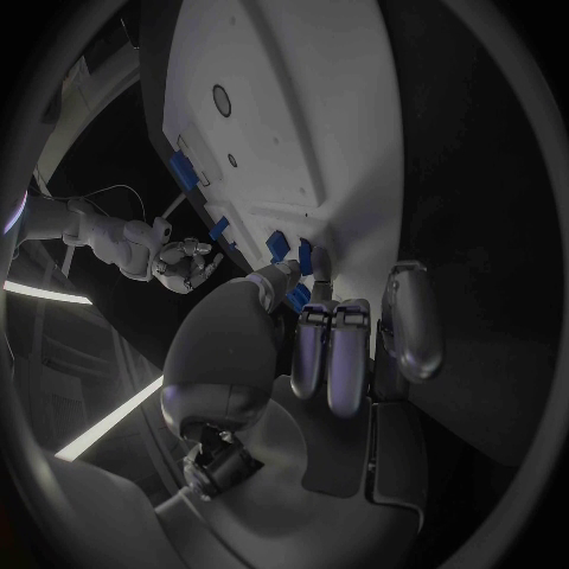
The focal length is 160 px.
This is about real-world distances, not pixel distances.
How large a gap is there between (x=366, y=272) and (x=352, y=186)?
0.199 feet

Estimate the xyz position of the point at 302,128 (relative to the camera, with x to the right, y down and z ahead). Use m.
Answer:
(0.009, -0.069, 0.072)

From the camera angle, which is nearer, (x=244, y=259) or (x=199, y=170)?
(x=199, y=170)

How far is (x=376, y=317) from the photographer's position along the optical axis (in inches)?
5.92

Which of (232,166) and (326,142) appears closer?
(326,142)

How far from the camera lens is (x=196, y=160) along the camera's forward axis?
0.548 ft

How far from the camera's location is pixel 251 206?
0.196 metres

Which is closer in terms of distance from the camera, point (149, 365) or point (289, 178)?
point (289, 178)

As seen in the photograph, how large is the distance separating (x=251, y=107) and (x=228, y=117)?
0.035 m

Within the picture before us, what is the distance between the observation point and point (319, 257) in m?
0.128

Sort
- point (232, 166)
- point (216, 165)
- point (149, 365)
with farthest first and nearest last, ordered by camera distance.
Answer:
point (149, 365) > point (216, 165) > point (232, 166)

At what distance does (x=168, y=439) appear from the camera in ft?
6.782

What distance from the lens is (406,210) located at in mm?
71

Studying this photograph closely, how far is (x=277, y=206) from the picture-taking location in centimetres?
15.5

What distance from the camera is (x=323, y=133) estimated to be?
70 mm

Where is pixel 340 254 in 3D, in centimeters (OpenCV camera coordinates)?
(4.6, -2.1, 13.3)

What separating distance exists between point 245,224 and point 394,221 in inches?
9.01

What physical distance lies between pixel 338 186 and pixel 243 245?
0.253 meters

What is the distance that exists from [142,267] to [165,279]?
0.213 ft

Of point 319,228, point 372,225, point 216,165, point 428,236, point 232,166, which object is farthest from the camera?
point 216,165

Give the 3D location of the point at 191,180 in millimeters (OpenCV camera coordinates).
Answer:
(-169, -150, 236)

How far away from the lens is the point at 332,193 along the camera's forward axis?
96 millimetres
